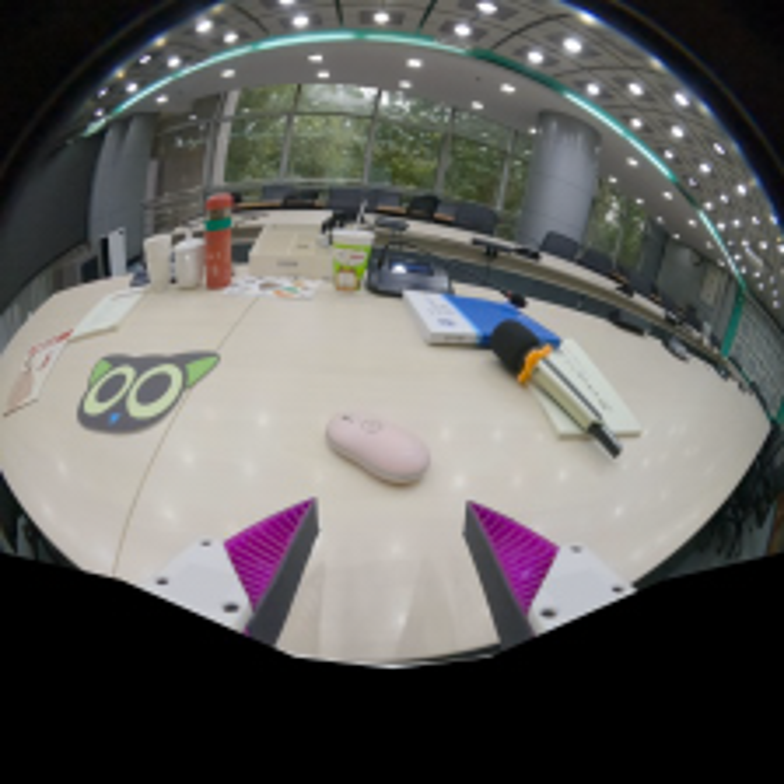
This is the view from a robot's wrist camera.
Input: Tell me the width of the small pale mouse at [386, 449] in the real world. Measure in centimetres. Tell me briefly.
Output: The span of the small pale mouse at [386, 449] from edge to edge is 4.6 cm.
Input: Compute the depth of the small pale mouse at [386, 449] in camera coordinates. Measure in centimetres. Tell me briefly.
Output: The estimated depth of the small pale mouse at [386, 449] from the camera is 27.0 cm.
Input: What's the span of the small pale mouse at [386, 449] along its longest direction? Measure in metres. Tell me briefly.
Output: Along its longest axis, the small pale mouse at [386, 449] measures 0.099 m.
